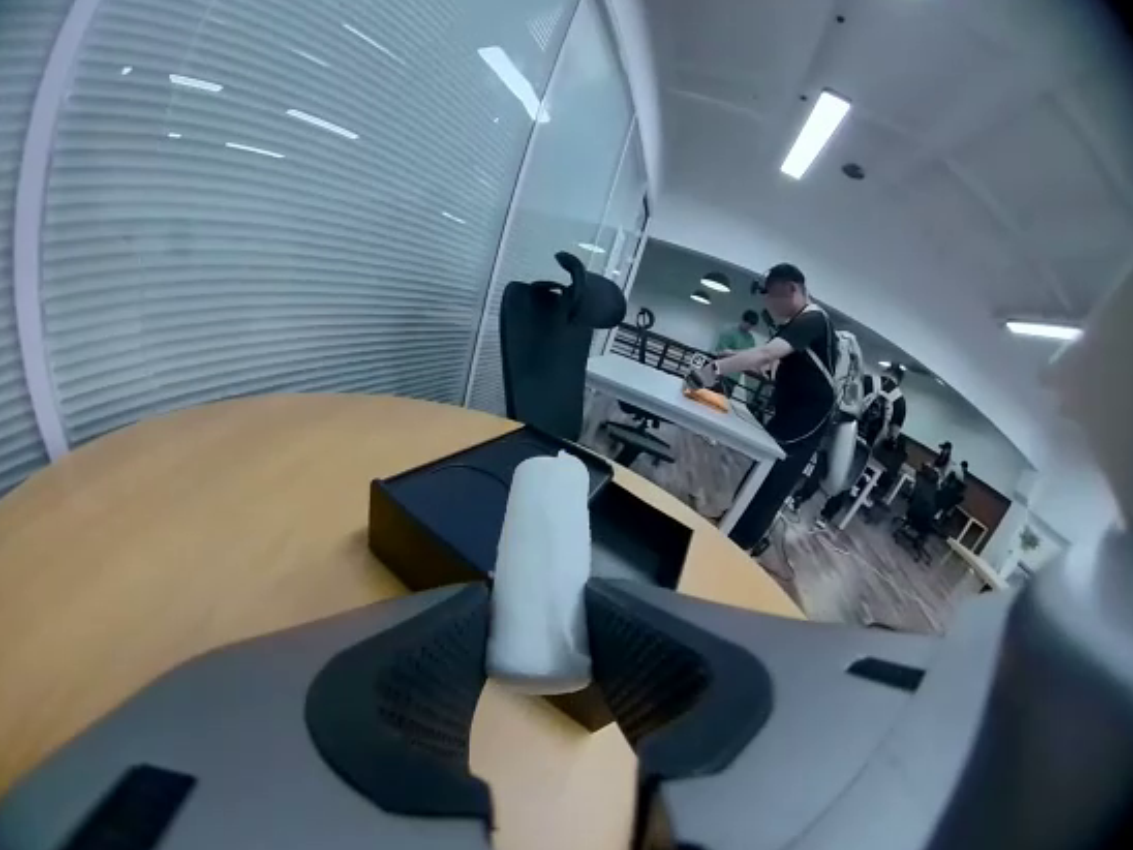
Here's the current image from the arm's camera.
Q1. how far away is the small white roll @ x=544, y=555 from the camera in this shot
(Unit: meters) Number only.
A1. 0.101

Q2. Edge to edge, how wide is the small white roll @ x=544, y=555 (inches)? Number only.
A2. 1.2

